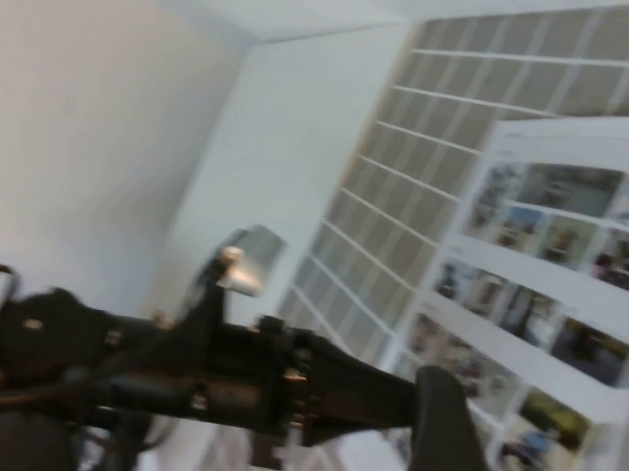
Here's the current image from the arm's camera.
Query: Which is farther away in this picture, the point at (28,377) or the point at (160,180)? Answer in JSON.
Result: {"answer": "point at (160,180)"}
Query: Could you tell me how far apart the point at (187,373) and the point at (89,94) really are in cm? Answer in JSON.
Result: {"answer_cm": 86.8}
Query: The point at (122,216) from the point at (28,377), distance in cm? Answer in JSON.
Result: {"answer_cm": 83.7}
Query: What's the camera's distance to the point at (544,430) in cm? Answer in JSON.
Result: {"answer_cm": 31.0}
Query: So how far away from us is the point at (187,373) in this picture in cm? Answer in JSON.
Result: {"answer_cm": 34.0}
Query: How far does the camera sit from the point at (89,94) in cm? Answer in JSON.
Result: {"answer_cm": 106.8}
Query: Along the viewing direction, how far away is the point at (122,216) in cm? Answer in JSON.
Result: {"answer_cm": 114.7}
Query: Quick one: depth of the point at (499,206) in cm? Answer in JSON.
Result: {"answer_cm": 39.7}
